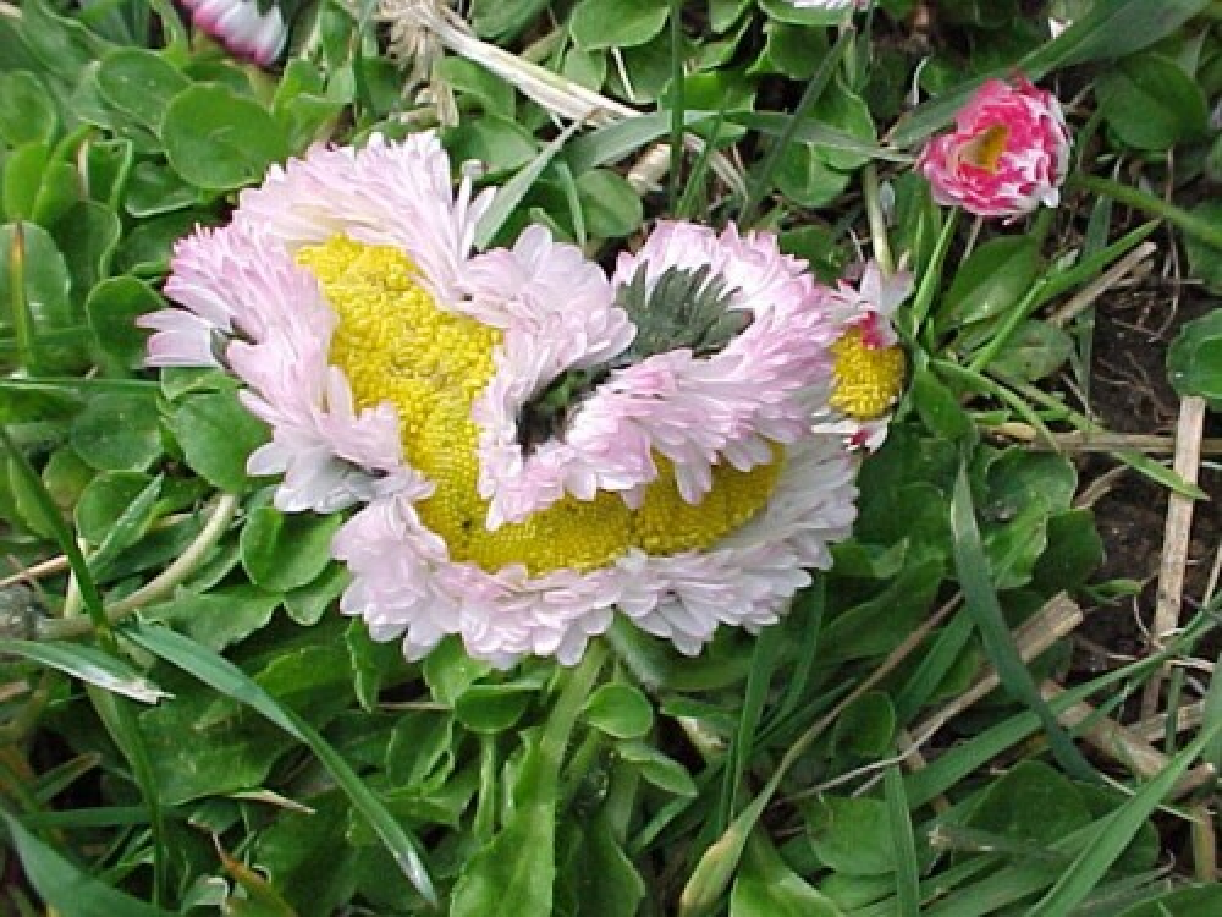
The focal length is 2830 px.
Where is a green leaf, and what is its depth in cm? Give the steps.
Position in the image: (294, 729)
Endpoints: (140, 627), (436, 896)
Span in the image = sqrt((436 - 140)^2 + (896 - 627)^2) = 400 px
Actual span: about 4.5 cm
Distance from the camera = focal length * actual span / span in the image = 2830 * 4.5 / 400 = 31.8 cm
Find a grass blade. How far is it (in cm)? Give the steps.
Position in the image: (1000, 629)
Endpoints: (959, 468), (1079, 778)
Span in the image = sqrt((1079 - 959)^2 + (778 - 468)^2) = 332 px
Actual span: about 3.8 cm
Distance from the camera = focal length * actual span / span in the image = 2830 * 3.8 / 332 = 32.4 cm
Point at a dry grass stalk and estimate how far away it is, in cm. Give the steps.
Position in the image: (1176, 541)
Endpoints: (1147, 717), (1196, 397)
Span in the image = sqrt((1196 - 1147)^2 + (717 - 397)^2) = 324 px
Actual span: about 4.0 cm
Distance from the camera = focal length * actual span / span in the image = 2830 * 4.0 / 324 = 34.9 cm
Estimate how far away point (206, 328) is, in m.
0.29
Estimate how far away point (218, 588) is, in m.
0.34
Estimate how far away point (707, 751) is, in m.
0.33
